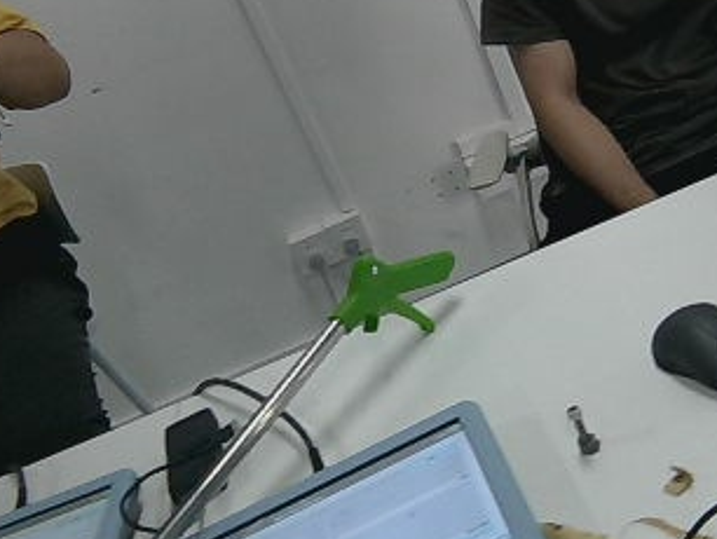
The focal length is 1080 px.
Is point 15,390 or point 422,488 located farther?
point 15,390

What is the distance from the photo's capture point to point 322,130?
2337 mm

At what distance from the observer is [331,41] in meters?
2.25

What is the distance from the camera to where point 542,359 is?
970mm

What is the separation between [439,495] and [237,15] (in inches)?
62.47

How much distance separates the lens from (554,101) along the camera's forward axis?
5.153 ft

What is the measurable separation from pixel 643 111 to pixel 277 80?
0.96 metres

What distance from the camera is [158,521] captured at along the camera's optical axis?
39.44 inches

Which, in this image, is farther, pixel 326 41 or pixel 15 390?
pixel 326 41

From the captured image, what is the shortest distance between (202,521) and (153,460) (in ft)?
0.48

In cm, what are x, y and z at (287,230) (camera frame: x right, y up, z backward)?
(-15.9, 8.6, -243.5)

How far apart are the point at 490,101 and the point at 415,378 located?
1401 millimetres

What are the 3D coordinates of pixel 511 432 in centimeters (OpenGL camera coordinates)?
(12.9, -13.6, -90.0)

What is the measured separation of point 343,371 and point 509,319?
17.8 cm

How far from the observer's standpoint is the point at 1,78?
1350mm

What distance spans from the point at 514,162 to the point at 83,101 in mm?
971

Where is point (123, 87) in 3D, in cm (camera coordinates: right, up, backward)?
(-48.4, 37.5, -226.9)

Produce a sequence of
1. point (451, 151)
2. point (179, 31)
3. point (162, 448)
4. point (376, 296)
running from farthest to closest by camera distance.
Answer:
1. point (451, 151)
2. point (179, 31)
3. point (162, 448)
4. point (376, 296)

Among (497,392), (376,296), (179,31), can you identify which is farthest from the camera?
(179,31)

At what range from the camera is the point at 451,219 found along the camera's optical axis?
245.2 centimetres

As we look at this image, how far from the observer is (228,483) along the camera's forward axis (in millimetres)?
1014

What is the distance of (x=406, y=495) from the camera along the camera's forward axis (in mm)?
840
